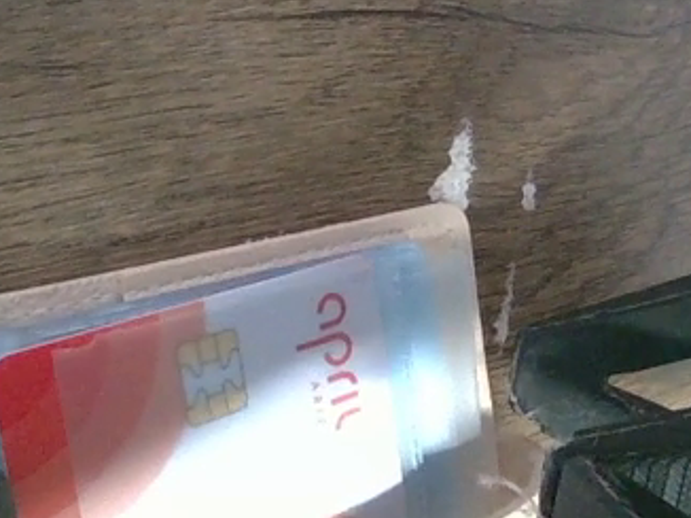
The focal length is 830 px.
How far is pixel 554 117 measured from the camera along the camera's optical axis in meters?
0.151

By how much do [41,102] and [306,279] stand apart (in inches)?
1.67

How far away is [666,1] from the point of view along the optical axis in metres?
0.164

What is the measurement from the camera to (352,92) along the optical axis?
127 mm

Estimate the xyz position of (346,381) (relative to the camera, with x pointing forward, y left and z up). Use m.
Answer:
(0.120, 0.000, -0.017)

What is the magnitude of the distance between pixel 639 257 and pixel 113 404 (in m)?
0.109

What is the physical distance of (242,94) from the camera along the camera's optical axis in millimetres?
117

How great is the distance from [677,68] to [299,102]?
0.087 m

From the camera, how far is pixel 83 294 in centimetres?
10.4

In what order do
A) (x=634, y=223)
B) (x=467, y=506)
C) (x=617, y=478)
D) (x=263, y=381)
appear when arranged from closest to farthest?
1. (x=617, y=478)
2. (x=263, y=381)
3. (x=467, y=506)
4. (x=634, y=223)

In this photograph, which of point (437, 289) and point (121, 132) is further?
point (437, 289)

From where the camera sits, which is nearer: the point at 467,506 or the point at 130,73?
the point at 130,73

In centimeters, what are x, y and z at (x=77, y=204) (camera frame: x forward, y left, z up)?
(10.6, 3.5, 0.7)

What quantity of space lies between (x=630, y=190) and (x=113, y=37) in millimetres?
104

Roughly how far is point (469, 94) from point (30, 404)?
0.279 ft

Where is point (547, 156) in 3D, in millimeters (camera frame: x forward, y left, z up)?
(151, -36, 19)

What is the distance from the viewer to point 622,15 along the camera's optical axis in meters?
0.158

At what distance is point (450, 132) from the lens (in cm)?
13.8

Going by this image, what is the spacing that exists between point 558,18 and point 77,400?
10.5 cm

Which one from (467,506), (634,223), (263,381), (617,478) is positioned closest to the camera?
(617,478)

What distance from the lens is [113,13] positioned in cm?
10.6

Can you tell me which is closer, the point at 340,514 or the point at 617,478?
the point at 617,478

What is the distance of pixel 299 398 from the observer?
11.6cm
